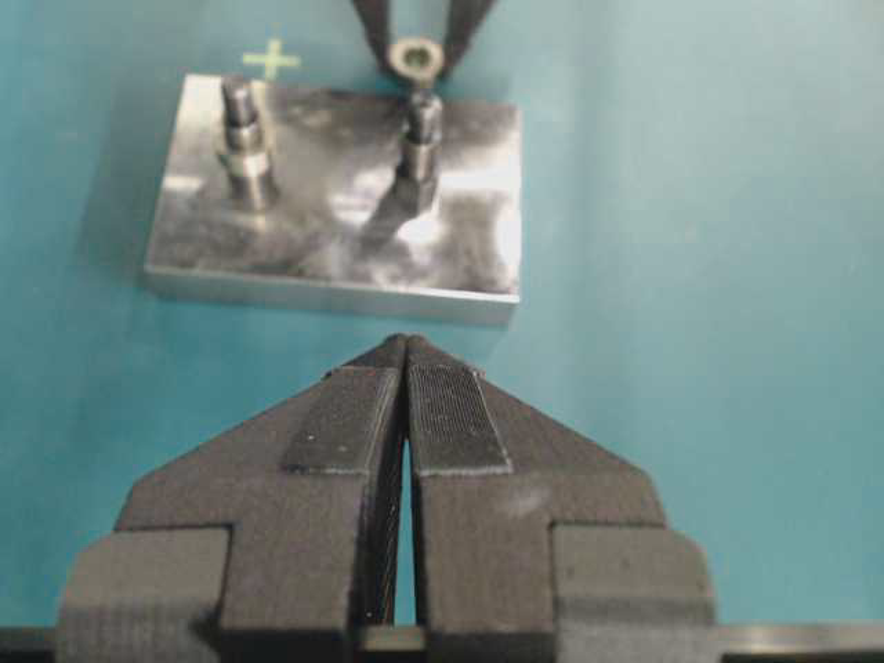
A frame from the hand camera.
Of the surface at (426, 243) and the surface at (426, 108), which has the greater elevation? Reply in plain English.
It's the surface at (426, 108).
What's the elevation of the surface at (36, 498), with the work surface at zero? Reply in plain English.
Its height is 0.0 inches.
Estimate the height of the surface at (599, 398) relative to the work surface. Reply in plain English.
Its height is 0.0 inches.
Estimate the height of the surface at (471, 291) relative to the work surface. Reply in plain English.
Its height is 0.9 inches.
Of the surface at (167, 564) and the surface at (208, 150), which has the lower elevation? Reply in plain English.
It's the surface at (208, 150).
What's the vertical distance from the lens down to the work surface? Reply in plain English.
The camera is at 13.1 inches.
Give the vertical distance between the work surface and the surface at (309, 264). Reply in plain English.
Its height is 0.9 inches.
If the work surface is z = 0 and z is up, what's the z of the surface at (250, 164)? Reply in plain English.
Its height is 1.6 inches.
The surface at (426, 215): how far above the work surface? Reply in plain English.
Its height is 0.9 inches.
